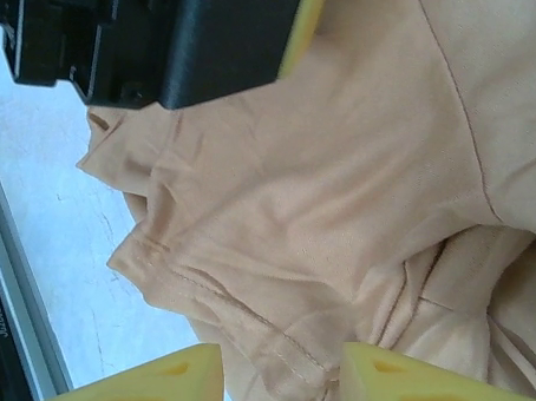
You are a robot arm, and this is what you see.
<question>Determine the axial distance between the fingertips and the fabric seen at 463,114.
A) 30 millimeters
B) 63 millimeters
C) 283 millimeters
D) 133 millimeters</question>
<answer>B) 63 millimeters</answer>
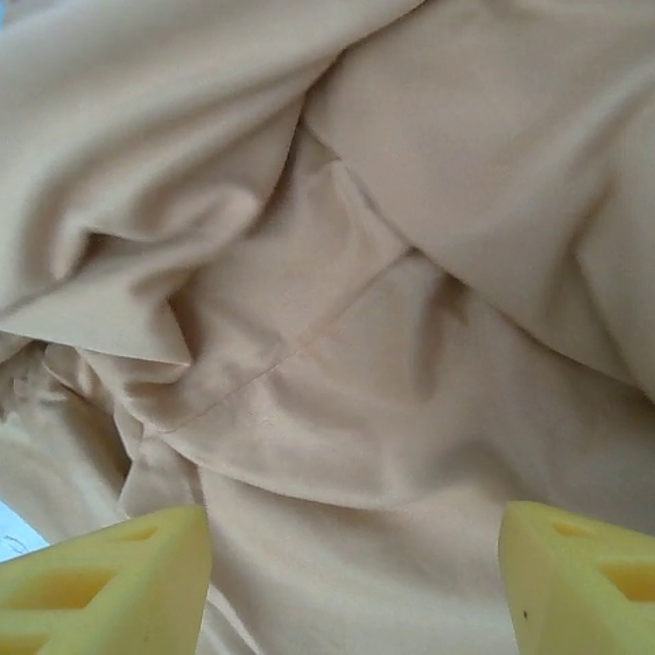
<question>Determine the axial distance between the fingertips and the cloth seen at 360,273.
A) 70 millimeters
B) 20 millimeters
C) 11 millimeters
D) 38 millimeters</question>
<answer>A) 70 millimeters</answer>
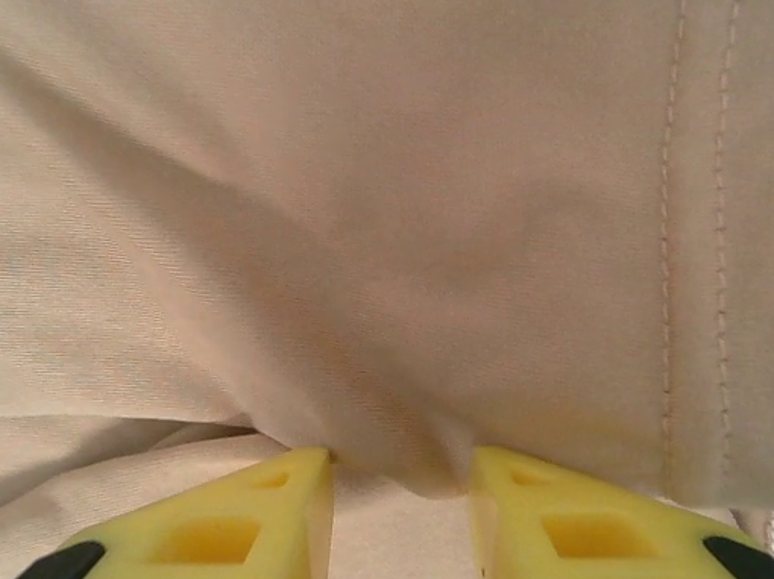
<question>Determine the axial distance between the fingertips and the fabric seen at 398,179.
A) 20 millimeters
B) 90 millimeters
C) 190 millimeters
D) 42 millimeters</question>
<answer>A) 20 millimeters</answer>
